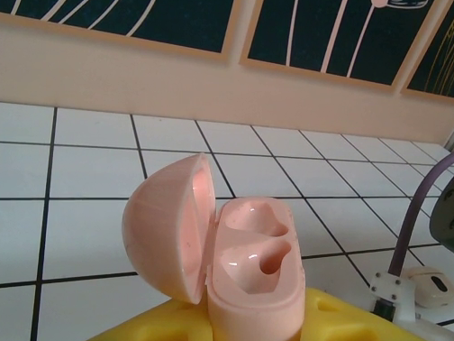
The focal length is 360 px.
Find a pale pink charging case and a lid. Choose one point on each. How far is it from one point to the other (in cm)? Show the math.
Pale pink charging case: at (178, 245), depth ≈ 6.3 cm
Lid: at (168, 220), depth ≈ 6.6 cm
Offset across the image ≈ 0.5 cm
Depth offset = 6.6 − 6.3 = 0.3 cm
Distance = √(offset across the image² + depth offset²) = √(0.5² + 0.3²) = 0.6 cm
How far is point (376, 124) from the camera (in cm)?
72.7
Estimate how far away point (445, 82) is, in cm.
72.8
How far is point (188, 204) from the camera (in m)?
0.07
